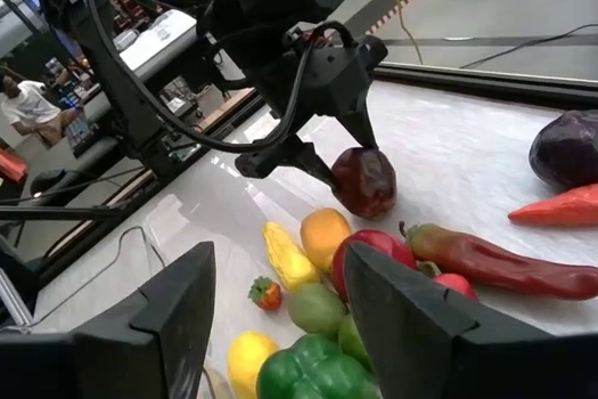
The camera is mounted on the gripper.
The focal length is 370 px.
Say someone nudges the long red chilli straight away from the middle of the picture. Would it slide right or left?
Right
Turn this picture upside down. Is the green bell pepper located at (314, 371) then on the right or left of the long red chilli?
Right
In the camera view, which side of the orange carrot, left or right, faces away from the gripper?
Right
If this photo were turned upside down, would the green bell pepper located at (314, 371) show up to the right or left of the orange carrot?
Right
